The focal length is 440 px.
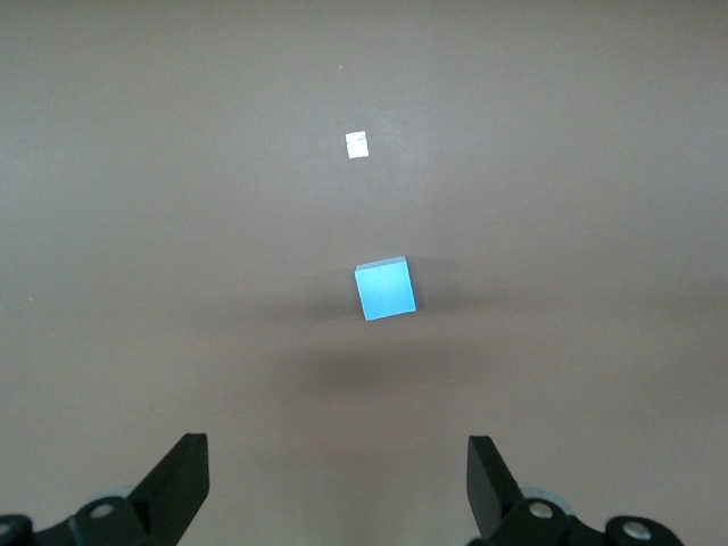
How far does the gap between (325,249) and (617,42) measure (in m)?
0.414

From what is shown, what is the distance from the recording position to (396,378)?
58.4 cm

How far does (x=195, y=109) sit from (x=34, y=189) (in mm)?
231

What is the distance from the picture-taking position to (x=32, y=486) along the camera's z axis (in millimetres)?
628

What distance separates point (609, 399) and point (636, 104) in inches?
14.68

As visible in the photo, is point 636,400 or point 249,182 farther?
point 636,400

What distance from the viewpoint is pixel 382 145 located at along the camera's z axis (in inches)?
20.83

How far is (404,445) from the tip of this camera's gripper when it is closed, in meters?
0.471

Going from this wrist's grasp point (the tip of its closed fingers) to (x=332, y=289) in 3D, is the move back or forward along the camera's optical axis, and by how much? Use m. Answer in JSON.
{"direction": "forward", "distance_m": 0.403}

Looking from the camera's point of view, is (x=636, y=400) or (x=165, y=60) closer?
(x=165, y=60)

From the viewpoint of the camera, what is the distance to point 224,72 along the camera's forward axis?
517mm

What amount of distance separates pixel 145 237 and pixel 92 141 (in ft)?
0.425

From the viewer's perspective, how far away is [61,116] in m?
0.532

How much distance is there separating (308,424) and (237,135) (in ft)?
1.264

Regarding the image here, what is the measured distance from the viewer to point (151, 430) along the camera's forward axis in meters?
0.608

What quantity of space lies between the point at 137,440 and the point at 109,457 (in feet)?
0.166

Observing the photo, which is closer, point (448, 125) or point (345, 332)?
point (448, 125)

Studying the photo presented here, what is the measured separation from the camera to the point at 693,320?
559mm

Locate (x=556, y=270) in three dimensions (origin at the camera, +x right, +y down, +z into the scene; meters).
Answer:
(0.238, -0.010, 0.553)

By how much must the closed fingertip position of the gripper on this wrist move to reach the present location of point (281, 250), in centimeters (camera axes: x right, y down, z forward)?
(-9.8, -9.6, 39.4)

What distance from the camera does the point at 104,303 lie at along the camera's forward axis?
574 mm

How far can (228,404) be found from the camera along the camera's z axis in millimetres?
595

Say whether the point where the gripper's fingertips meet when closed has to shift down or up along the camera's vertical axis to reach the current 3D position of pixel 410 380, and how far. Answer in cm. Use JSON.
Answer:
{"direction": "down", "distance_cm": 7.4}

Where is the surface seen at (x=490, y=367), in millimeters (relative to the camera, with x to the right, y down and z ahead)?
(162, 118, 579)

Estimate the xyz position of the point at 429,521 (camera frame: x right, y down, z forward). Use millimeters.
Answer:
(88, 347, 623)
